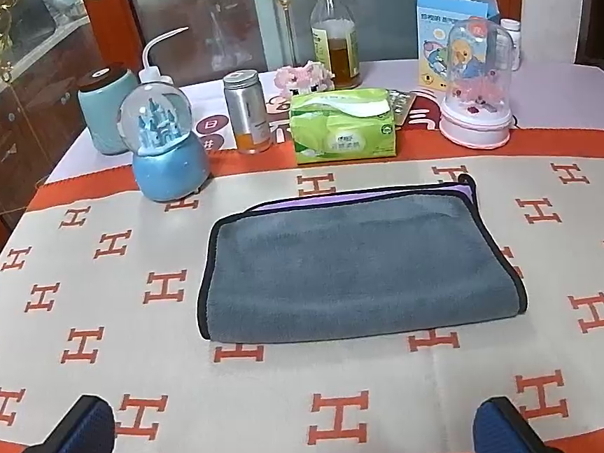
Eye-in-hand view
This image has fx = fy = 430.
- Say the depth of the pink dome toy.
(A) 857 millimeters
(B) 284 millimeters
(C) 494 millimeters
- C
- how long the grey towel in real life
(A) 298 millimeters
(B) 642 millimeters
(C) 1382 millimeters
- A
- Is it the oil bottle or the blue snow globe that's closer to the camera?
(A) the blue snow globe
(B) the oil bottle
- A
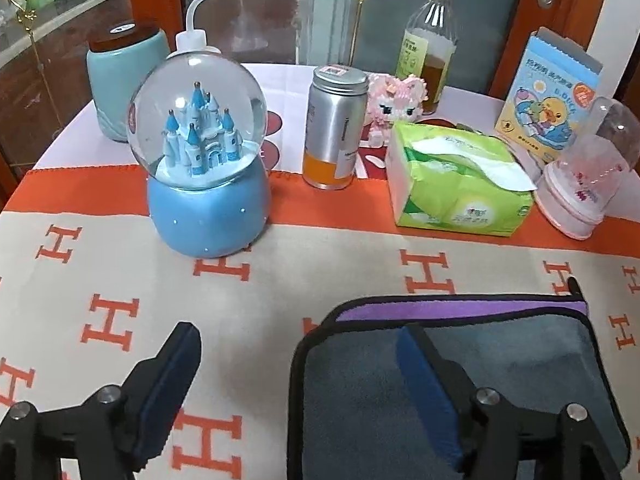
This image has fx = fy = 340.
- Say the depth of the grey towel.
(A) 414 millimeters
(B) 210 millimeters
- B
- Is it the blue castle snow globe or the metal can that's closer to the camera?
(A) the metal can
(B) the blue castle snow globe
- B
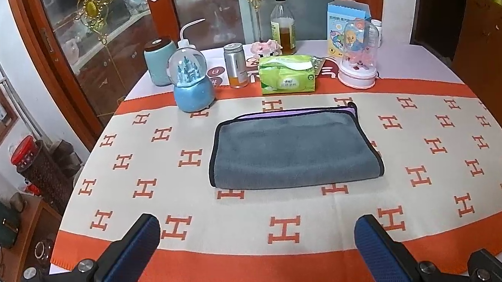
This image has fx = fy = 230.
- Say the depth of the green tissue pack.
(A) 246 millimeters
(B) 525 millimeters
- B
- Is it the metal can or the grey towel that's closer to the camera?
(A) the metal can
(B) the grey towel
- B
